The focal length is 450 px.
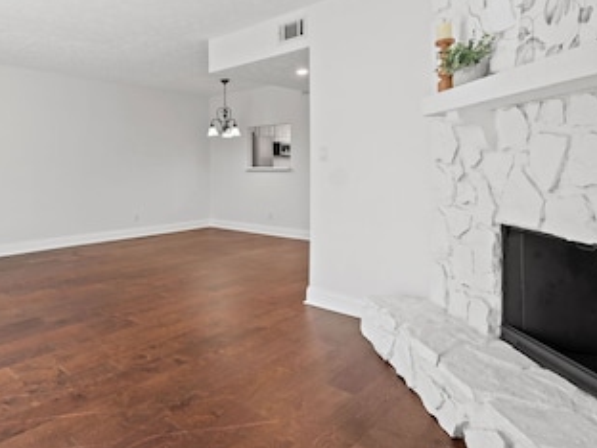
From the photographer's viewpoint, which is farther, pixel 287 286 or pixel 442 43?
pixel 287 286

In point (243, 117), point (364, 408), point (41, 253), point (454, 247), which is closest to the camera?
point (364, 408)

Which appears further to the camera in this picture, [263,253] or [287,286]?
[263,253]

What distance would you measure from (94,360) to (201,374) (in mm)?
716

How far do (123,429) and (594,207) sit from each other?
2.27m

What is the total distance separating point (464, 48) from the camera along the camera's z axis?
2647mm

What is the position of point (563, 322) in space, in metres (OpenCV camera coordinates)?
(1.24, 0.44, 2.65)

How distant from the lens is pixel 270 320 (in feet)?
12.4

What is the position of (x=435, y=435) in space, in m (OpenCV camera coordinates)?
(0.57, 0.93, 2.44)

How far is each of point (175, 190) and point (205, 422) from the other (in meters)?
6.28

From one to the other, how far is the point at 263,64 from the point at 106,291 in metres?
2.81

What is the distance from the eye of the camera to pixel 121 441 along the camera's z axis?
2.10 metres

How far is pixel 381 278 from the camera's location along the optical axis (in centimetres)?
378

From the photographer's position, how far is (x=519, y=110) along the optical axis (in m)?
2.55

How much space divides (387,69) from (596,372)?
2.22 m

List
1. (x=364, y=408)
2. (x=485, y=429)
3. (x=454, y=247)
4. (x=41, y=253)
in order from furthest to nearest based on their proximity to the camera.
(x=41, y=253) → (x=454, y=247) → (x=364, y=408) → (x=485, y=429)

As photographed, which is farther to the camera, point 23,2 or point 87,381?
point 23,2

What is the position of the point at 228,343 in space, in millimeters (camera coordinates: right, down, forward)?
(-528, 799, 3269)

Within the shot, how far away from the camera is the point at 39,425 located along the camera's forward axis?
2138mm

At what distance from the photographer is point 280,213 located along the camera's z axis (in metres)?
7.87

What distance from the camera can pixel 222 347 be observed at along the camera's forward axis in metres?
3.20

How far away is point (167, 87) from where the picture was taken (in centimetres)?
745

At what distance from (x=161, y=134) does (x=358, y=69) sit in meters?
5.06
